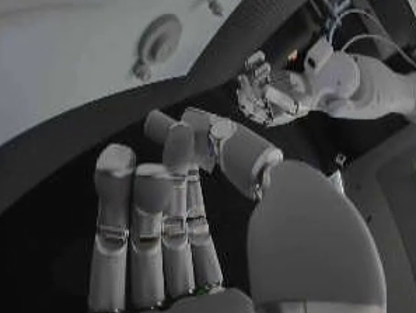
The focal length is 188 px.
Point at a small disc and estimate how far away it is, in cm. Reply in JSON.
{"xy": [156, 41], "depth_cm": 18.9}
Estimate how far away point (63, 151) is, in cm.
20.5
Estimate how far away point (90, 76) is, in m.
0.157
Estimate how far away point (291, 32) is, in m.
1.101
